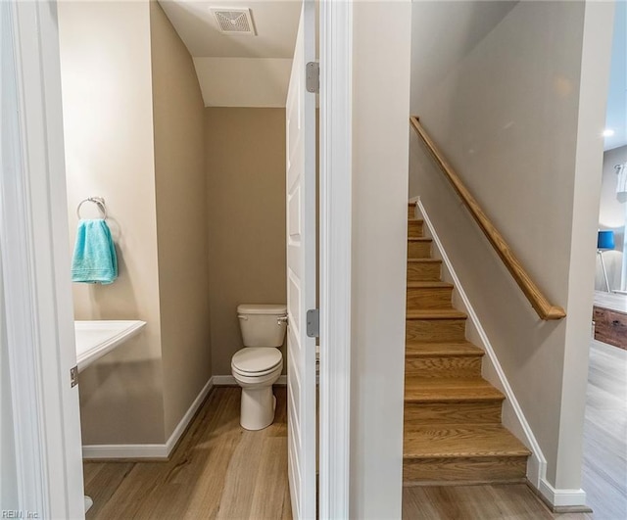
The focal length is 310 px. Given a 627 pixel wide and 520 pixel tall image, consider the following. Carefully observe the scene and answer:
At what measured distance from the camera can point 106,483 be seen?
163 cm

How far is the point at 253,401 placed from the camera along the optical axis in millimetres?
2078

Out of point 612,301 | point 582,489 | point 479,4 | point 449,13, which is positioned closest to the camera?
point 582,489

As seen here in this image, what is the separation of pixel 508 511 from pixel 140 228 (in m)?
2.35

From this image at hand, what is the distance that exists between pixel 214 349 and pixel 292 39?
2.46m

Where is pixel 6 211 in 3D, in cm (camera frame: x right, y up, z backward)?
(-71, 11, -71)

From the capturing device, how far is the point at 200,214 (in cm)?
243

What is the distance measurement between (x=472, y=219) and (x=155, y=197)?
208 centimetres

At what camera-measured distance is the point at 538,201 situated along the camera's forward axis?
1623mm

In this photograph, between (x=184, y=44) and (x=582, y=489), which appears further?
(x=184, y=44)

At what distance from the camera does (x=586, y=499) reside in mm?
1478

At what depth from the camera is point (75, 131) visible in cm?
168

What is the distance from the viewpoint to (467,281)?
2264 mm

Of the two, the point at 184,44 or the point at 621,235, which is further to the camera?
the point at 621,235

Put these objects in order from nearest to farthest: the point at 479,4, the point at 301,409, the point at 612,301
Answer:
the point at 301,409, the point at 479,4, the point at 612,301

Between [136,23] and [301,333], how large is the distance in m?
1.85

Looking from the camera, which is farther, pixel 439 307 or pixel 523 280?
pixel 439 307

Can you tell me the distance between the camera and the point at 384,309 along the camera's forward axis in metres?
0.94

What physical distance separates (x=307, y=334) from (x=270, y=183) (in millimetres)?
1878

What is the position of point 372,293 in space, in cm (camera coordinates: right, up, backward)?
(18, -10, -94)

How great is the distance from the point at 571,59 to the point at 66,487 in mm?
2475

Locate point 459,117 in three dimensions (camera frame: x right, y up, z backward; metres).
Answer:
(1.14, 1.11, -2.39)

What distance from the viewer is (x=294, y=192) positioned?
1248mm
